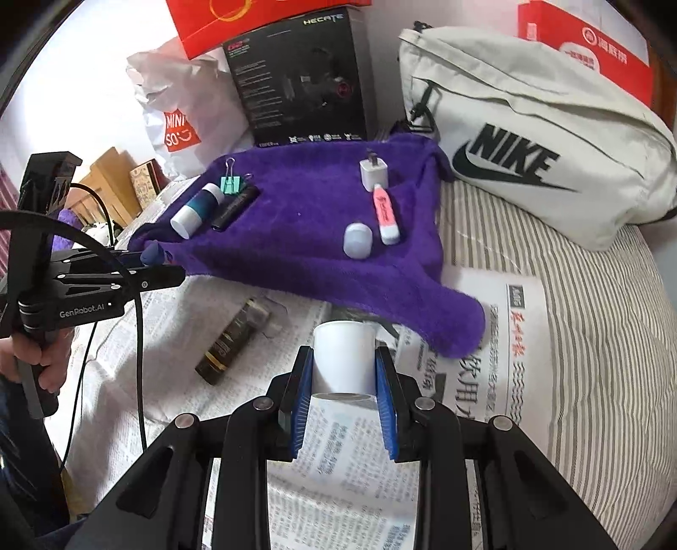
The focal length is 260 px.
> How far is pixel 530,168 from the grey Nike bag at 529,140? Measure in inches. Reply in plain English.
1.1 inches
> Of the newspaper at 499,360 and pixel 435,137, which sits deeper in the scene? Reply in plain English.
Probably pixel 435,137.
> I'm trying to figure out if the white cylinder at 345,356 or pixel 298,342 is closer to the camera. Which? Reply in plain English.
The white cylinder at 345,356 is closer to the camera.
